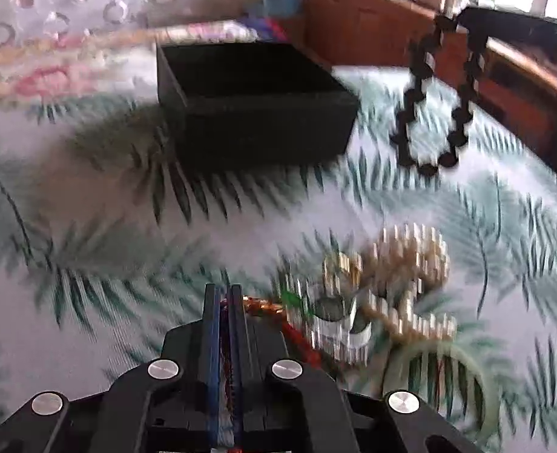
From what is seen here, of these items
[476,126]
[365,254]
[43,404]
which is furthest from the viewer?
[476,126]

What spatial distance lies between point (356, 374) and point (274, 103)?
6.36 inches

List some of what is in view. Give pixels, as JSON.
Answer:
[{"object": "pale green bangle", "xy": [442, 379]}, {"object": "silver band", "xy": [339, 330]}, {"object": "pearl-coloured bead strand", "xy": [412, 270]}]

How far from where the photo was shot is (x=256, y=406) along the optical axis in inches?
2.86

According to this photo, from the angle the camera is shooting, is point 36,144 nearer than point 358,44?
Yes

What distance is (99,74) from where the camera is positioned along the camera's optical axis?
0.934 meters

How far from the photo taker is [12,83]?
83.9 centimetres

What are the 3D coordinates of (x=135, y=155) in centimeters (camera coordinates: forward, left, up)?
(25.2, 10.3, 5.1)

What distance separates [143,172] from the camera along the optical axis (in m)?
0.241

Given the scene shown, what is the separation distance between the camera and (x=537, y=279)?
0.772ft

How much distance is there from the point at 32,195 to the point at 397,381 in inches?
9.63

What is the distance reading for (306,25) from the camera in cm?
180.9

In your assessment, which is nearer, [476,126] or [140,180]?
[140,180]

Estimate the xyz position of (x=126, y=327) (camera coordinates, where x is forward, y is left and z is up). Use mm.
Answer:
(162, 71, -49)

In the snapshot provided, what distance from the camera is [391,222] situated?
24.8 cm

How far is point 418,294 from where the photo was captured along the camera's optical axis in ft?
0.682

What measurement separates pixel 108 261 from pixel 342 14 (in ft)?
5.928

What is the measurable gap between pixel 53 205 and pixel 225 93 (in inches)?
7.28
